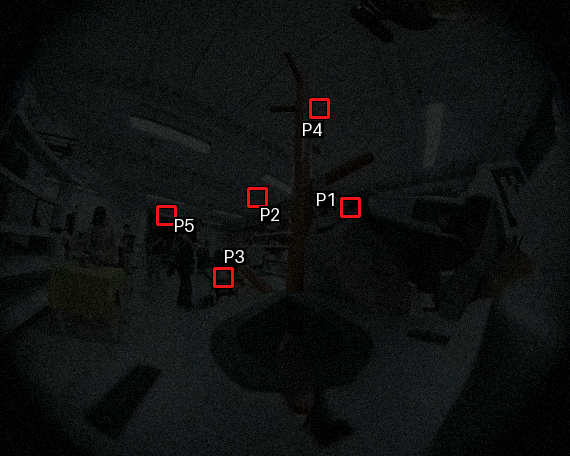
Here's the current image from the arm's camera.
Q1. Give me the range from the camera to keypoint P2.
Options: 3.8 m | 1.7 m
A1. 3.8 m

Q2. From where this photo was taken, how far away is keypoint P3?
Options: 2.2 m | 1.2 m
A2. 2.2 m

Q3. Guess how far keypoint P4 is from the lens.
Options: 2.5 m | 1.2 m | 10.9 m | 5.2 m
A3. 1.2 m

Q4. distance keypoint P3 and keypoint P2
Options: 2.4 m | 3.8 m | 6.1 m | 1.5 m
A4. 2.4 m

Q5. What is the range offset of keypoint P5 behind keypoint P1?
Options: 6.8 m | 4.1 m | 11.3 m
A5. 4.1 m

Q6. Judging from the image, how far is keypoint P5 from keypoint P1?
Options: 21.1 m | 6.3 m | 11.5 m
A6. 6.3 m

